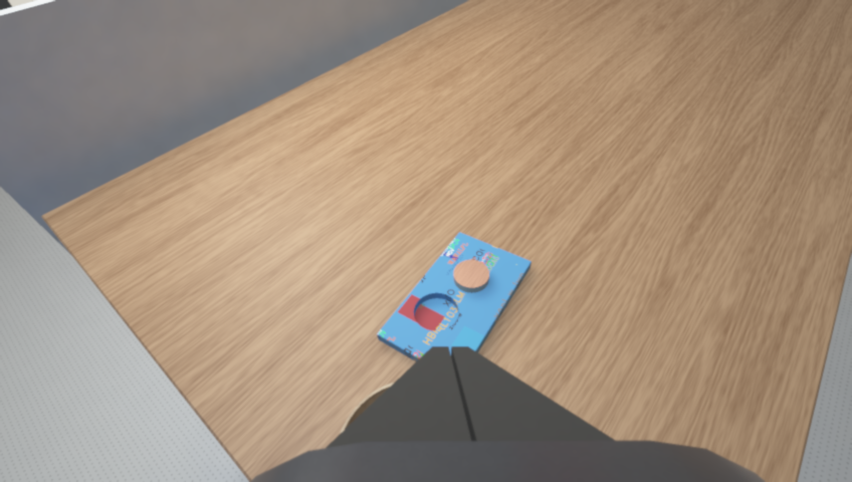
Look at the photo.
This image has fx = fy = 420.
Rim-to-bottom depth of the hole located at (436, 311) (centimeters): 0.8
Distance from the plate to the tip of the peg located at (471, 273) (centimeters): 0.8
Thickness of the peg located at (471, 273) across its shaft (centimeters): 3.1
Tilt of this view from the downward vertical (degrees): 43
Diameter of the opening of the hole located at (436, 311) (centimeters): 3.8
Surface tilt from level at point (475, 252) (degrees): 0
